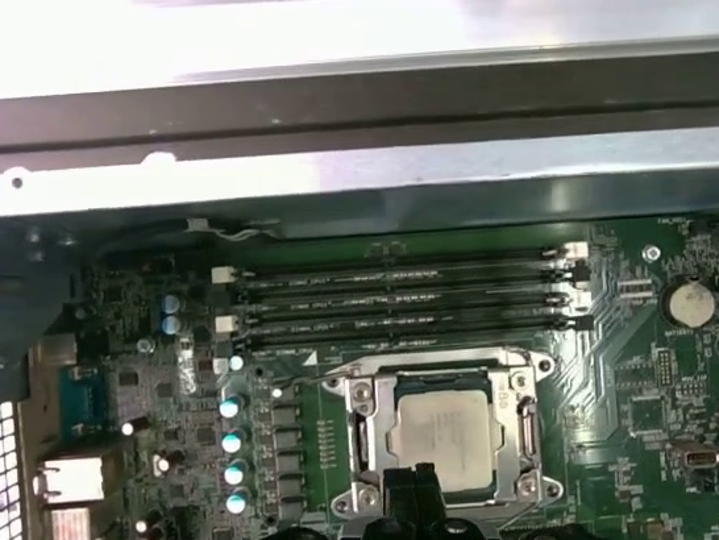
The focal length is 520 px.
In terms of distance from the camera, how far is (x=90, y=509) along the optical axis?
0.672ft

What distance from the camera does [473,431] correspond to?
0.22 metres

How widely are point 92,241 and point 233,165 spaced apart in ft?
0.40

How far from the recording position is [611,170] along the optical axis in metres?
0.08

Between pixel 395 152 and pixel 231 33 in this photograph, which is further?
pixel 231 33

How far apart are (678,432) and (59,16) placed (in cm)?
35.4

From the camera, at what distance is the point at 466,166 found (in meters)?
0.08

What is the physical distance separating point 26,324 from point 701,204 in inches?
10.18

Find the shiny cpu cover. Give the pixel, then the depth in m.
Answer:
(358, 427), 0.226 m

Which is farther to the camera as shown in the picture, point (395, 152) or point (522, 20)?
point (522, 20)

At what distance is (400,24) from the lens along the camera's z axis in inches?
10.29

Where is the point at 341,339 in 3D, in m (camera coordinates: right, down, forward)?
(-0.008, 0.030, 0.230)

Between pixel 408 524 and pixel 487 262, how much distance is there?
139 mm

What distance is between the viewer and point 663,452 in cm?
22.5

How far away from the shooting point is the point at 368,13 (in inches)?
10.31

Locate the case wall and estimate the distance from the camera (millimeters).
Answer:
[383,178], 84 millimeters

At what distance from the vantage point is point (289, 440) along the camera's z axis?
22.4 centimetres

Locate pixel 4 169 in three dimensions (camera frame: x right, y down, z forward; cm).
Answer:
(-5.7, -1.6, 8.6)

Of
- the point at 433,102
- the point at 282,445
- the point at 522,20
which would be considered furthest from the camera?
the point at 522,20
